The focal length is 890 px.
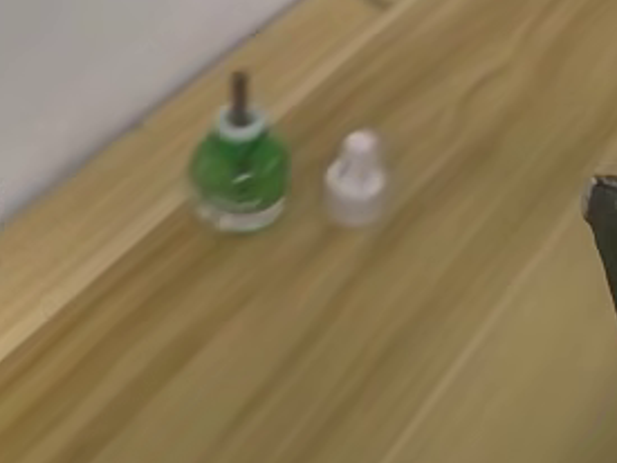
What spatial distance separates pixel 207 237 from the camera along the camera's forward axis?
395 millimetres

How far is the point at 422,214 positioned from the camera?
0.41 metres

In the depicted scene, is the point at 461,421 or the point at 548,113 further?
the point at 548,113

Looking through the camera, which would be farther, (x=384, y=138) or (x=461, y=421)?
(x=384, y=138)

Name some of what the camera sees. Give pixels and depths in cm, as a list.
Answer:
- small white cap (351, 178): 38.7 cm

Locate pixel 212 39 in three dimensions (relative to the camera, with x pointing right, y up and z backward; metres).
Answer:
(-0.051, 0.102, -0.465)

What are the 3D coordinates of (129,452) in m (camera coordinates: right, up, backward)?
(-0.065, -0.079, -0.326)

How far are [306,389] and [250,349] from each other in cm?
2.8

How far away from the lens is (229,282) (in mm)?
379

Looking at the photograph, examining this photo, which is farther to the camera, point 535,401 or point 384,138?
point 384,138

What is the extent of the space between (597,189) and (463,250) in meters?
0.29

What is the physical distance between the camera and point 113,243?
1.282 ft

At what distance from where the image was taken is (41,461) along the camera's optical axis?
1.058 feet

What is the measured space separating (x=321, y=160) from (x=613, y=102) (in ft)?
0.52

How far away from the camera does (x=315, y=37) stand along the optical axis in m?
0.49

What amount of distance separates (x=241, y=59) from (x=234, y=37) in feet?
0.05

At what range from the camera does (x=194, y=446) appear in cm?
33.0

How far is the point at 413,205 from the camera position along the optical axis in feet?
1.35
